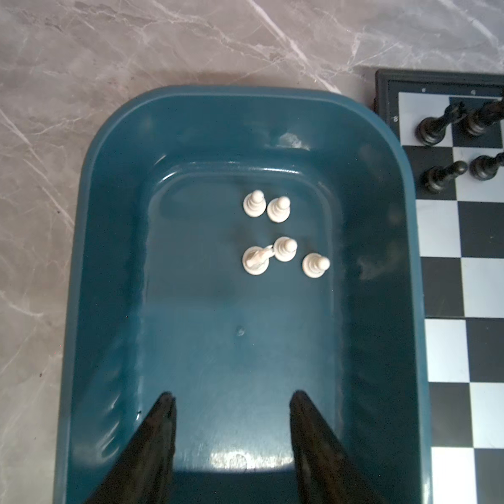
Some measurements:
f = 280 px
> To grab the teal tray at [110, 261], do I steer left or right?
Left
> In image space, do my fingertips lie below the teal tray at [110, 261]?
Yes
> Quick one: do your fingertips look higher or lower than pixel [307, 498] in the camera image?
Higher
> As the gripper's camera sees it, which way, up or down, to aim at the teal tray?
Up
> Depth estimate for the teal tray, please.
About 15.7 centimetres
